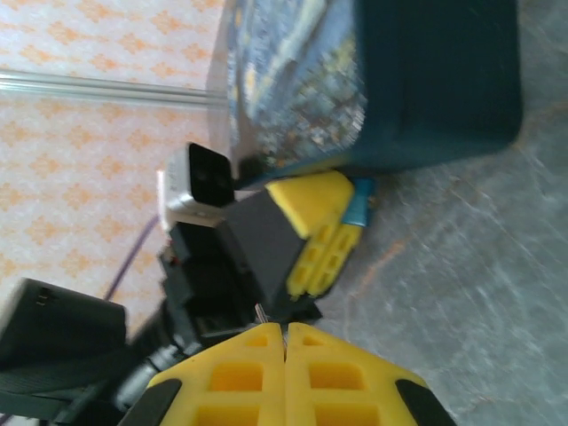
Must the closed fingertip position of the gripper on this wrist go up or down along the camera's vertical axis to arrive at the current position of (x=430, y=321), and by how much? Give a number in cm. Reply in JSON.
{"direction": "down", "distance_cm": 2.2}

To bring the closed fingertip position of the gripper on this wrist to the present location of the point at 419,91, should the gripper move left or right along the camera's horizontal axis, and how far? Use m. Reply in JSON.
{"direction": "right", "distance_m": 0.042}

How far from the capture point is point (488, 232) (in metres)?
0.15

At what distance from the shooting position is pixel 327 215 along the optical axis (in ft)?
0.54

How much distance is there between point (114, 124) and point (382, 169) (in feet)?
2.60

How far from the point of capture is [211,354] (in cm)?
7.3

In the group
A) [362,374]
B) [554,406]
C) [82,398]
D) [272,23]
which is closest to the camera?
[362,374]

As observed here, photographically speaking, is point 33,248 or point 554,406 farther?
point 33,248

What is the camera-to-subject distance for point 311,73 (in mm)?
130

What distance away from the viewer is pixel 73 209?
0.72 metres

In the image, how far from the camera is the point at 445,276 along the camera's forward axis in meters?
0.17

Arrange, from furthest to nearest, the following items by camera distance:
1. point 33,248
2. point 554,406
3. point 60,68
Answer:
point 60,68 → point 33,248 → point 554,406

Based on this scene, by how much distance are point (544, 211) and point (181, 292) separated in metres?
0.15

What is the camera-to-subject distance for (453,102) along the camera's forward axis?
0.12 metres

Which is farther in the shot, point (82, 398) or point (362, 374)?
point (82, 398)

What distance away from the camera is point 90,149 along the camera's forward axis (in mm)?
771

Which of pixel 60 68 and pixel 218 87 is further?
pixel 60 68

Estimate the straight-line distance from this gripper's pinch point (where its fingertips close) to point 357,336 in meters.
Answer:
0.17

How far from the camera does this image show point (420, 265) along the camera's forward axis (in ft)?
0.60

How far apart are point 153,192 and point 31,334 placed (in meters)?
0.66

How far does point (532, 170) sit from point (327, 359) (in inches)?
4.35

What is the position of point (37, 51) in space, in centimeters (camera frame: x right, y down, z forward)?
(-50.8, -32.1, 69.8)

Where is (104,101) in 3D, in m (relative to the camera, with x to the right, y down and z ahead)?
(-0.433, -0.256, 0.813)

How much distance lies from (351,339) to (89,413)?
0.18 metres

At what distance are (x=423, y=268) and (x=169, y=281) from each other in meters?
0.13

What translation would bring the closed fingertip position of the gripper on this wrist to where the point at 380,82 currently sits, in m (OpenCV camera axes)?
(0.028, -0.074, 0.011)

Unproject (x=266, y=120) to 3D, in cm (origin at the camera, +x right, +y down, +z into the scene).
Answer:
(-1.1, -4.6, 17.9)
